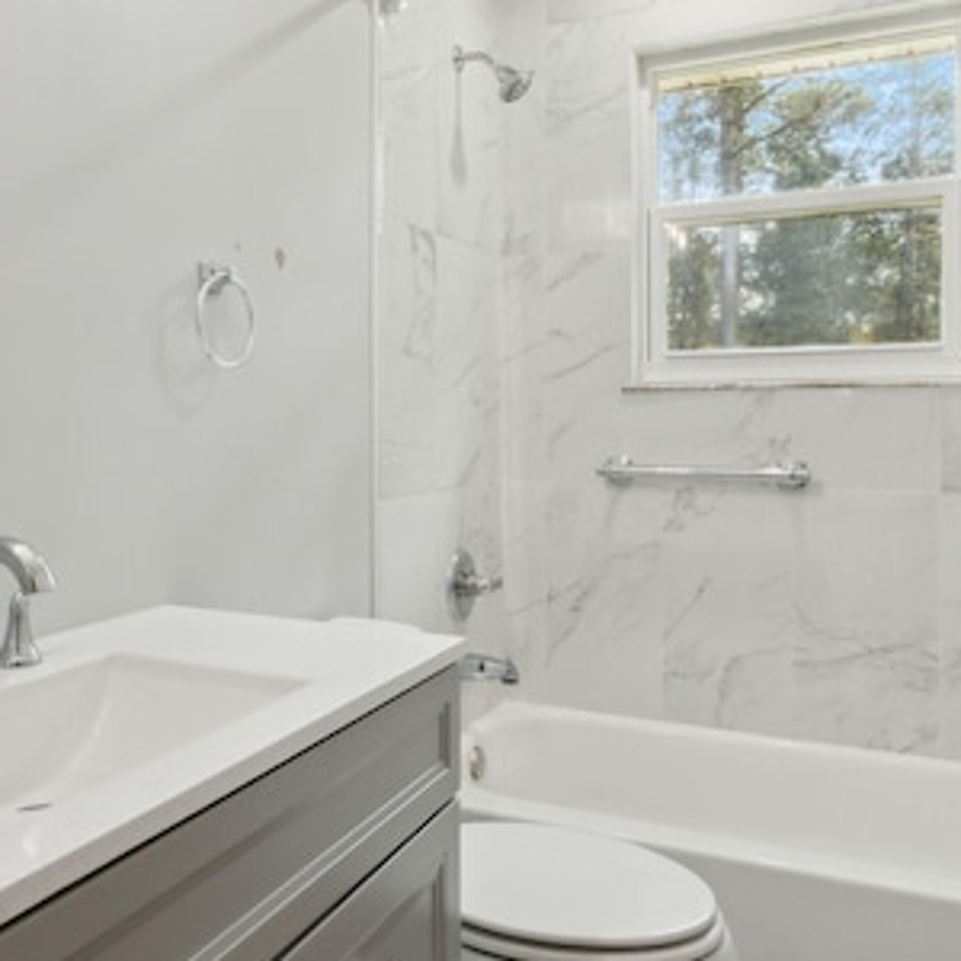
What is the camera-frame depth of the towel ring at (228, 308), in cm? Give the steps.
Edges: (225, 265), (224, 369)
Physical span parallel to the image plane: about 16.2 cm
Span in pixels = sqrt((225 - 224)^2 + (369 - 265)^2) = 104 px
Focal length: about 1030 px
Depth = focal length * physical span / span in pixels = 1030 * 16.2 / 104 = 160.4 cm
